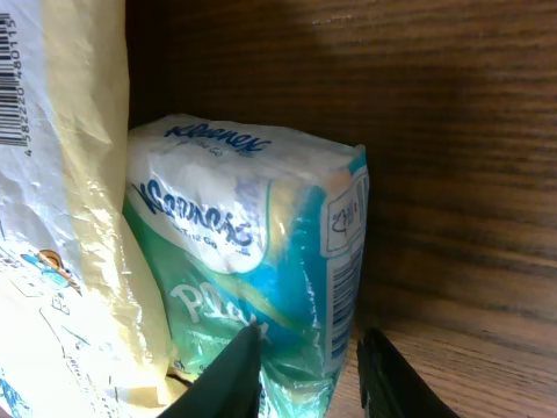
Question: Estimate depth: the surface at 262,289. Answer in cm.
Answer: 7.3 centimetres

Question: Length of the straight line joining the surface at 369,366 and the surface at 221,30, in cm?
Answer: 8.1 centimetres

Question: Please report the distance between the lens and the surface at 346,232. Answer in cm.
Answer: 6.8 centimetres

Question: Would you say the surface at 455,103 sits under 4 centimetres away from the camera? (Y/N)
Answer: N

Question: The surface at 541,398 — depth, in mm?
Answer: 79 millimetres

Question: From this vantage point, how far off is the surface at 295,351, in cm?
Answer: 7.9 centimetres

